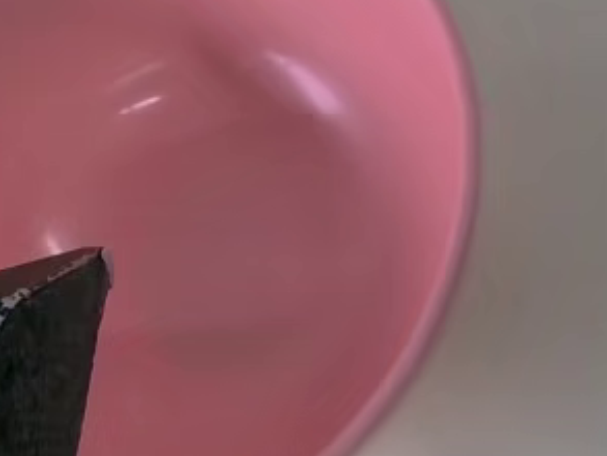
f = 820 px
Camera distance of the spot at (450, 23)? 4.6 inches, roughly.
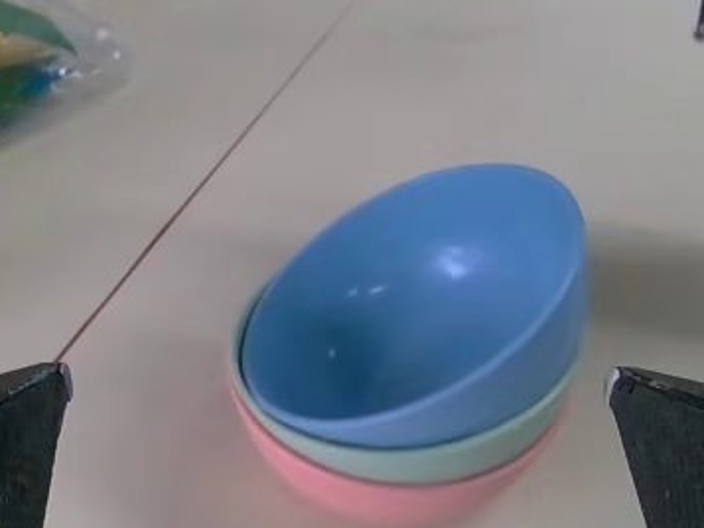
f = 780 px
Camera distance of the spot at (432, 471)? 9.0 inches, roughly.
